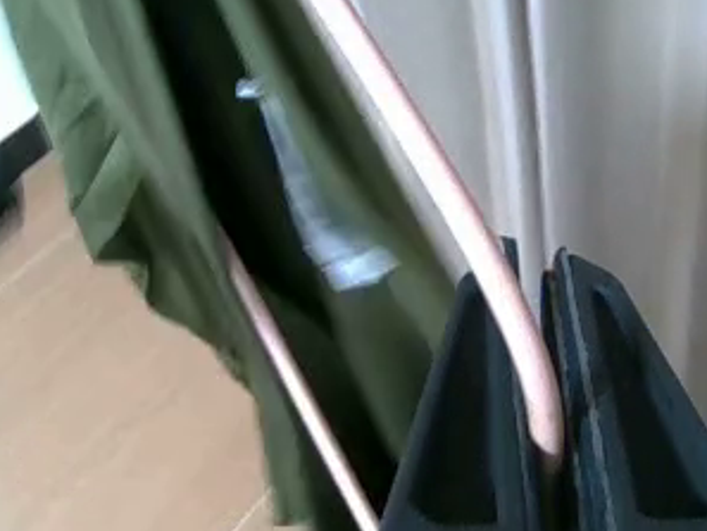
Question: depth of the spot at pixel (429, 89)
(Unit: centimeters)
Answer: 81.3 centimeters from the camera.

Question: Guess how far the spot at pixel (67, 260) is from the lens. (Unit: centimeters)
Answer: It's about 164.9 centimeters away.

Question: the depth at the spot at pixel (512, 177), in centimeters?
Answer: About 88.9 centimeters from the camera.

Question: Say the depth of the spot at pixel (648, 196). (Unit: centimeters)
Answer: It's 80.7 centimeters away.

